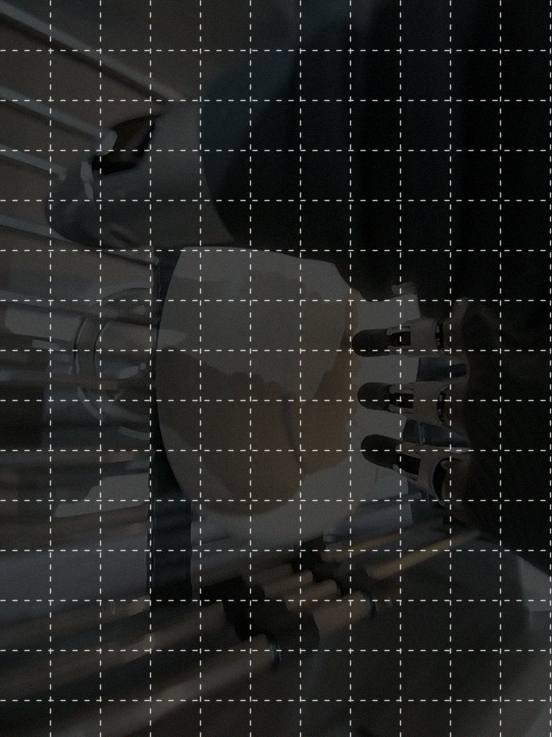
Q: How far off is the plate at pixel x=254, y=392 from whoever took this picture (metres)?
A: About 0.138m.
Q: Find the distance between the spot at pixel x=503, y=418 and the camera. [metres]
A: About 0.064m.
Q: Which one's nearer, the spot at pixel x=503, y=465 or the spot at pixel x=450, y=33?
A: The spot at pixel x=450, y=33.
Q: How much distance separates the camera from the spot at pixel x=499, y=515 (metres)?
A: About 0.066m.
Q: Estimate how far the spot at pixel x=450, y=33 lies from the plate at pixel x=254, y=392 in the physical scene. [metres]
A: About 0.112m.
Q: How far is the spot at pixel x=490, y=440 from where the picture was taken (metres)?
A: About 0.067m.
